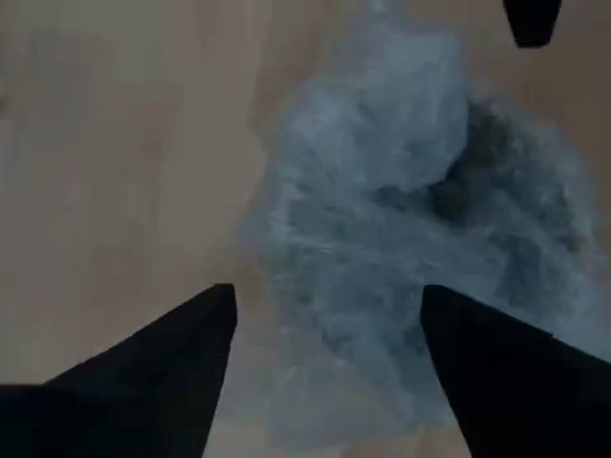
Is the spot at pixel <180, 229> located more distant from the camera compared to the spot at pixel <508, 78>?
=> no
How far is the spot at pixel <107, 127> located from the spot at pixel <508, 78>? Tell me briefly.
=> Approximately 24.9 cm.
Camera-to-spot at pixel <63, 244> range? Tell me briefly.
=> Approximately 21.0 cm.
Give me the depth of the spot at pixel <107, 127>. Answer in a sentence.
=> That's 22.1 cm.
